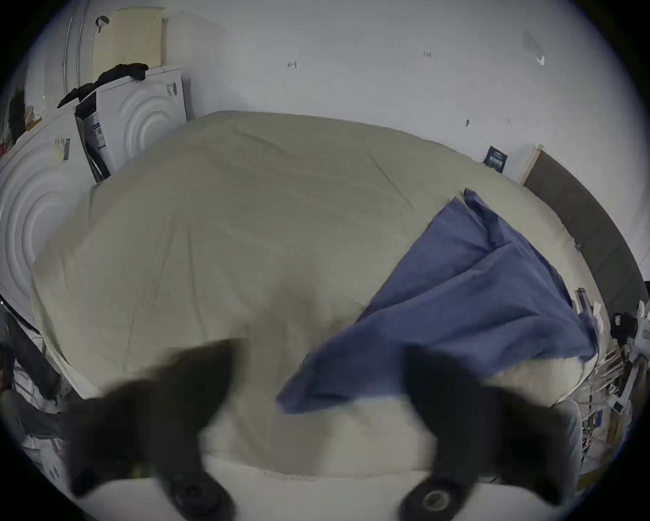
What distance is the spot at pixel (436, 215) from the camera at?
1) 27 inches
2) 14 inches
2
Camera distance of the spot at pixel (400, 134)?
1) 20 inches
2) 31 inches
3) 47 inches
2
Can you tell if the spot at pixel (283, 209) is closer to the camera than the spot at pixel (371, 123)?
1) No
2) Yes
2
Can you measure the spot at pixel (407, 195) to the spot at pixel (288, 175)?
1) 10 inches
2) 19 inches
1
